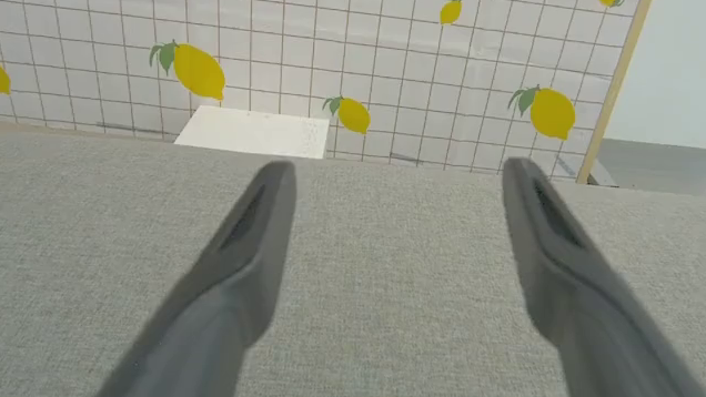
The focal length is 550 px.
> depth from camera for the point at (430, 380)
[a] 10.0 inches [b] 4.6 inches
a
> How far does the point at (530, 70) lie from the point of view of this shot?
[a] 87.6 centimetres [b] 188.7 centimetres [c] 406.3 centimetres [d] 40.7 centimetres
a
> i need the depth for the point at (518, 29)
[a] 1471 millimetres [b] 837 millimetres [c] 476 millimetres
b
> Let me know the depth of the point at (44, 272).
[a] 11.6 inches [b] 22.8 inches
a
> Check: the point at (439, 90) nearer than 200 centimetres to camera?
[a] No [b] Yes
b
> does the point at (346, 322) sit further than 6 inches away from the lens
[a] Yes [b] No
a
